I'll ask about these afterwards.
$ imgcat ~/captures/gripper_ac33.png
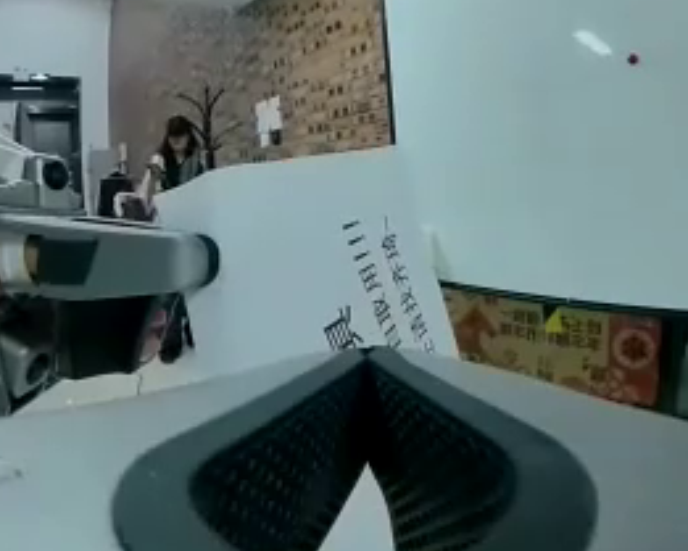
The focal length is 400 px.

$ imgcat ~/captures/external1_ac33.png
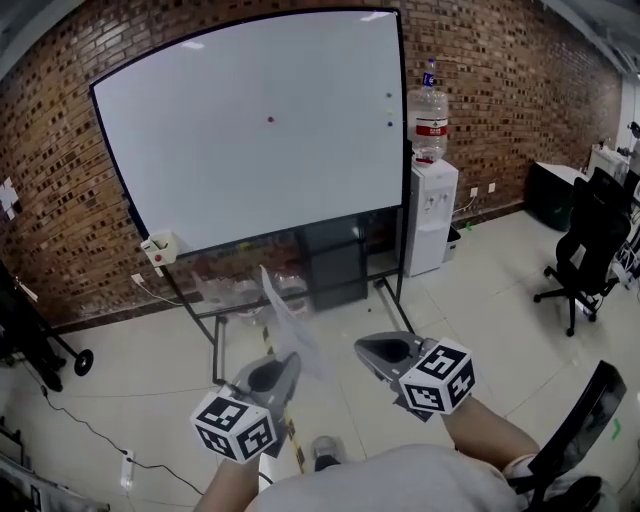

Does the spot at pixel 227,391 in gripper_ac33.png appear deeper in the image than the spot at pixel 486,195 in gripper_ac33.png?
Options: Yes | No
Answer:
No
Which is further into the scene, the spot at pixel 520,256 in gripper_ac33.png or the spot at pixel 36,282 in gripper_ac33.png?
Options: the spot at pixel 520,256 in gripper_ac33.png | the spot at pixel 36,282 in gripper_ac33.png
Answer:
the spot at pixel 520,256 in gripper_ac33.png
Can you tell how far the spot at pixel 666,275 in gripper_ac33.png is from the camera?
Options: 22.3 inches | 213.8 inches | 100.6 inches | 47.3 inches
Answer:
22.3 inches
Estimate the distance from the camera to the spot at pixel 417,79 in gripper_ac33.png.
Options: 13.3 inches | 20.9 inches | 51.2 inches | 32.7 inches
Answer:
32.7 inches
